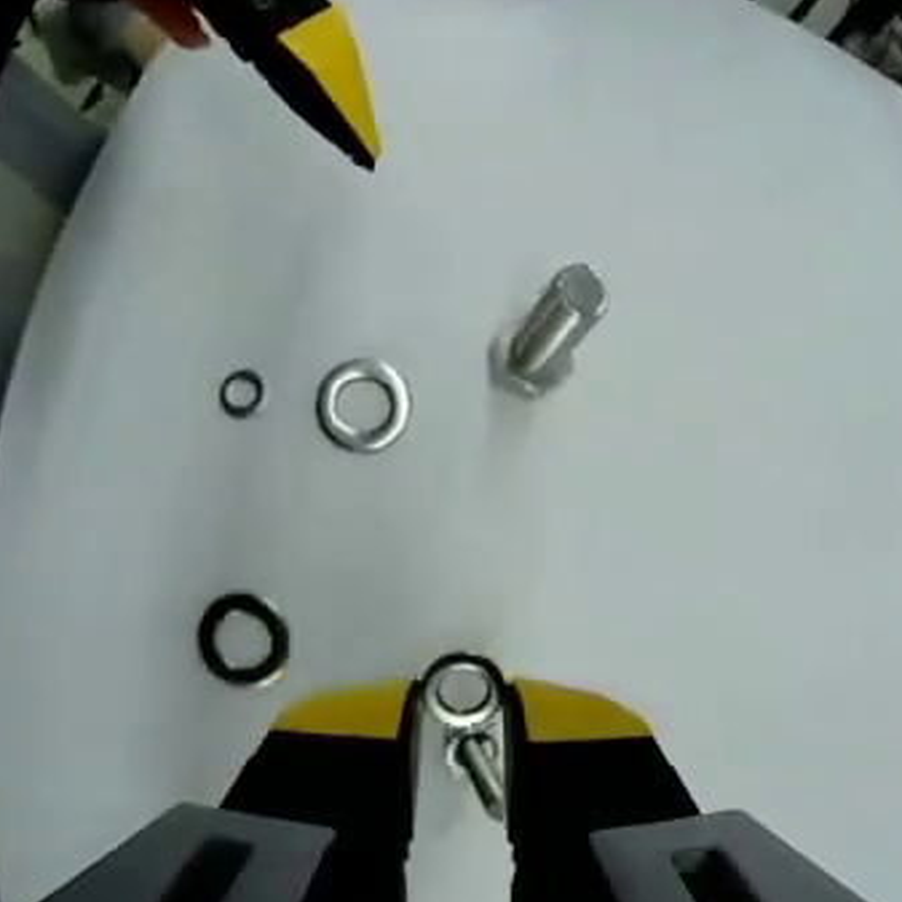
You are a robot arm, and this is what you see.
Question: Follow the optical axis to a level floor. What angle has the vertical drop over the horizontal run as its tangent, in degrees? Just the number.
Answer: 77

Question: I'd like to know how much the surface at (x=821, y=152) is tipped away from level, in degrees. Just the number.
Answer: 0

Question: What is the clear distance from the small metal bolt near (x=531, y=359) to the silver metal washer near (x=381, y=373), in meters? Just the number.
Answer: 0.034

